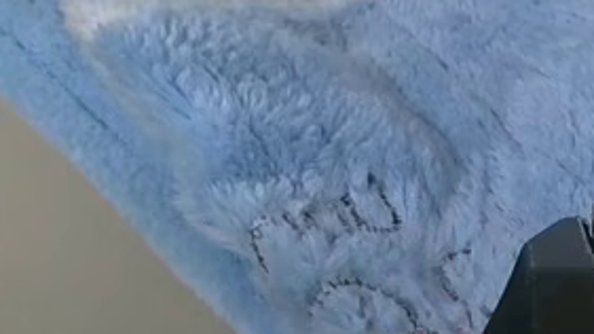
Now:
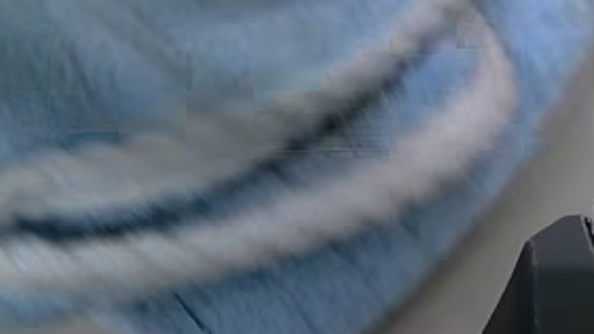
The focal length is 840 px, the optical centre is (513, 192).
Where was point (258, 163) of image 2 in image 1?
hidden
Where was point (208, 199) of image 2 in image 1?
hidden
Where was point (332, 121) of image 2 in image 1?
moved
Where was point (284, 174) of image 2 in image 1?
out of view
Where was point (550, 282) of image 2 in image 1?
on the gripper
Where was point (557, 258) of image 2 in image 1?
on the gripper
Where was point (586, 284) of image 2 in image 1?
on the gripper
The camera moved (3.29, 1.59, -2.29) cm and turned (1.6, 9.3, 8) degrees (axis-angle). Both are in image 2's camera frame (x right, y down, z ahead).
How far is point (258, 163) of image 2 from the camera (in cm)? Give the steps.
Same point in image 1: hidden, so can't triangulate
Depth ≈ 13.0 cm
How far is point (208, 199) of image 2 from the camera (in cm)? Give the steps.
Same point in image 1: hidden, so can't triangulate
Depth ≈ 12.8 cm
